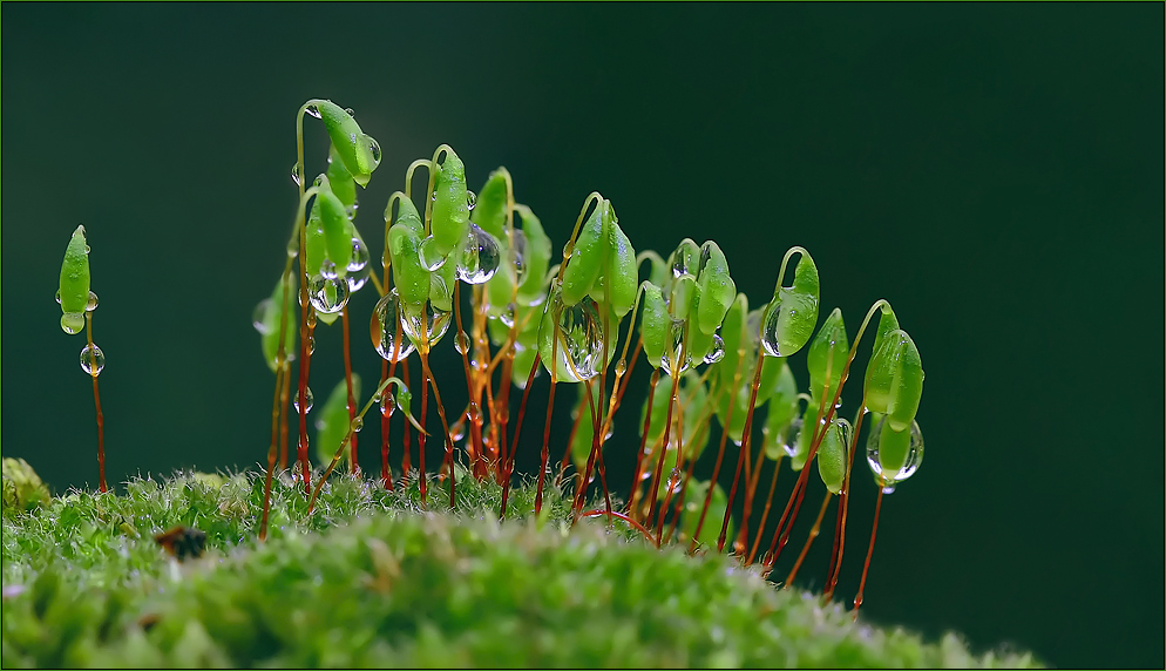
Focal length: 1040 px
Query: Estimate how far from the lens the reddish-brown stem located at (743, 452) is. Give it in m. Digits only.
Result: 0.031
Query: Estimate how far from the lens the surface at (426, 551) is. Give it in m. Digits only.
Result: 0.021
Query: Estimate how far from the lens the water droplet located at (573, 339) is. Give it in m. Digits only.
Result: 0.030
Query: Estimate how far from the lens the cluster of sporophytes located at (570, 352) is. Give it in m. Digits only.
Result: 0.030
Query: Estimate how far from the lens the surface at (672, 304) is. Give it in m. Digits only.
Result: 0.030
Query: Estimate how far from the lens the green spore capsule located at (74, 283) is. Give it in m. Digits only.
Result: 0.030
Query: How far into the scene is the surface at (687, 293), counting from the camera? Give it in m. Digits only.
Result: 0.030
